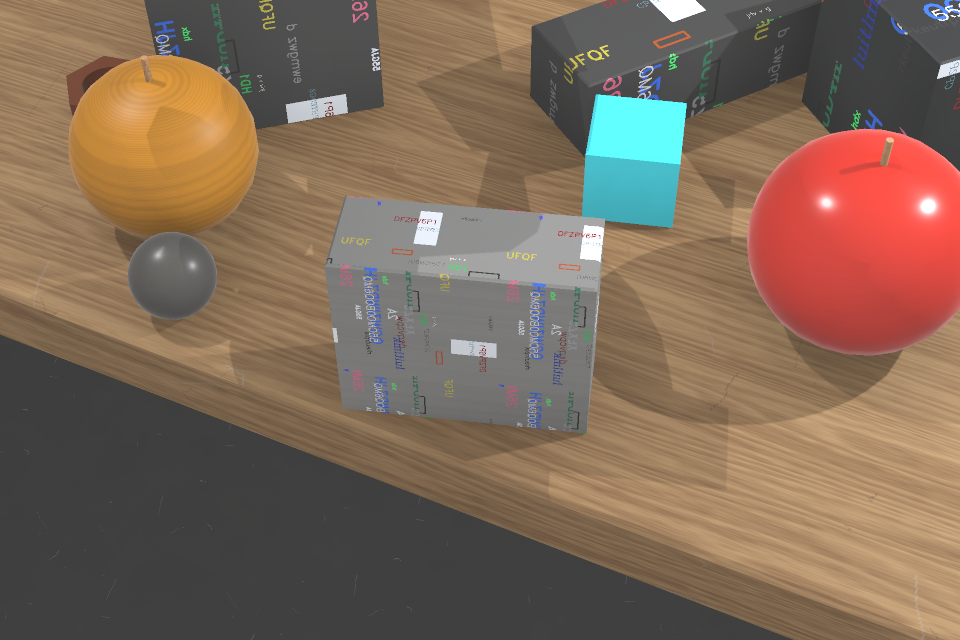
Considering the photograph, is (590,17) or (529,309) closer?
(529,309)

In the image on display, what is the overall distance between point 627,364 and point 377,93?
168mm

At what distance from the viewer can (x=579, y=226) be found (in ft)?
1.493

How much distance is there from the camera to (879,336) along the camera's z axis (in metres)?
0.477

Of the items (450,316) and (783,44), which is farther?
(783,44)

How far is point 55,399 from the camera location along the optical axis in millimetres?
1355

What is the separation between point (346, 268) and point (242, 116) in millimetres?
113

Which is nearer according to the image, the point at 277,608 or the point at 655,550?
the point at 655,550

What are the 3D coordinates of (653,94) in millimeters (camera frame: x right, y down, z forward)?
(69, -89, 576)

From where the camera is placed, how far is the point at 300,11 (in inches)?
22.00

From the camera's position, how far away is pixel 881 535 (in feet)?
1.517

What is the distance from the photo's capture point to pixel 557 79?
1.893 ft

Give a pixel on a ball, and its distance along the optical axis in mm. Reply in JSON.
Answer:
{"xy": [172, 275], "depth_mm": 504}

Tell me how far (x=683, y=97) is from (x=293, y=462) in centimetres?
79.0

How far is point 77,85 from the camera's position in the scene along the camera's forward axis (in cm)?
58.9

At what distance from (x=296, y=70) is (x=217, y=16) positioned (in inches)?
1.63

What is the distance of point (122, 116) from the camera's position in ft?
1.672

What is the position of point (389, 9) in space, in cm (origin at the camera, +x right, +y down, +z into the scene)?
(-4.0, -13.8, 64.9)
